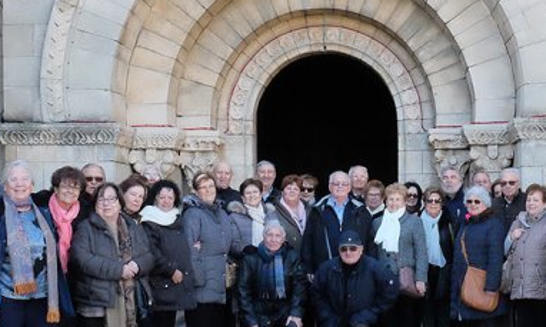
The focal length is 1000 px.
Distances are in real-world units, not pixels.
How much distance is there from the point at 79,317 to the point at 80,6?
4.98 metres

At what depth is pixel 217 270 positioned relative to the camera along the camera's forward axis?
8.75 meters

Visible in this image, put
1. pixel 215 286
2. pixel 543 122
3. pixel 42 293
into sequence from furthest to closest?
pixel 543 122, pixel 215 286, pixel 42 293

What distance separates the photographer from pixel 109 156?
11.3m

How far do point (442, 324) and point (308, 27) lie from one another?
4585 millimetres

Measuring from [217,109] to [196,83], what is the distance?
1.35 feet

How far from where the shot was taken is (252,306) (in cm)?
884

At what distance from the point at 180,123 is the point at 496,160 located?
12.5 feet

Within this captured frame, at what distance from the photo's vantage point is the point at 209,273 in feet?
28.4

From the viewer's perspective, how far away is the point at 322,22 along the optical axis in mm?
12485

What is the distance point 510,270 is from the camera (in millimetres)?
8666

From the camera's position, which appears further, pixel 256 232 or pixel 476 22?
pixel 476 22

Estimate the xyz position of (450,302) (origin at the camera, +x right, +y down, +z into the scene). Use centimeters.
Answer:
(166, 130, 922)

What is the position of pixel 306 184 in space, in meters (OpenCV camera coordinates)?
(0.36, 0.23, 10.54)

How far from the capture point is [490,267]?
873cm

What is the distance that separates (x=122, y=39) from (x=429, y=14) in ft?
11.8

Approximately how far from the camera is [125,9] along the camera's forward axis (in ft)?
37.4

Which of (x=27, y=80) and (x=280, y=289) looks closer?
(x=280, y=289)

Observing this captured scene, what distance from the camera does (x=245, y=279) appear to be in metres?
8.89

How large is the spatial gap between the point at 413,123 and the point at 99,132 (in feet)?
12.3

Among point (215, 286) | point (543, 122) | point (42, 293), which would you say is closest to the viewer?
point (42, 293)

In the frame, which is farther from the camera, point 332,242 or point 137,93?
point 137,93

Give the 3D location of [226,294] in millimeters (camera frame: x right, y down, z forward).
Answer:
(-415, 1190, 9109)
